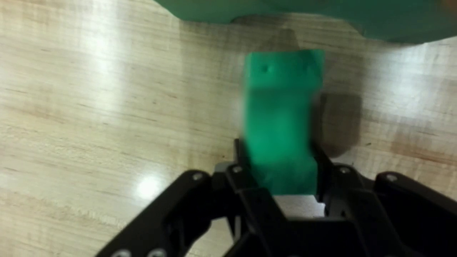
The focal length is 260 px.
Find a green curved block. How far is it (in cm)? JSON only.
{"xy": [281, 121], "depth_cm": 13.5}
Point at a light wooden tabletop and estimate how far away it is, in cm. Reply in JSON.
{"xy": [107, 142], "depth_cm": 19.6}
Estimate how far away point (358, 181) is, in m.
0.117
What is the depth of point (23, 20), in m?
0.187
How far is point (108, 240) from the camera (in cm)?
20.9
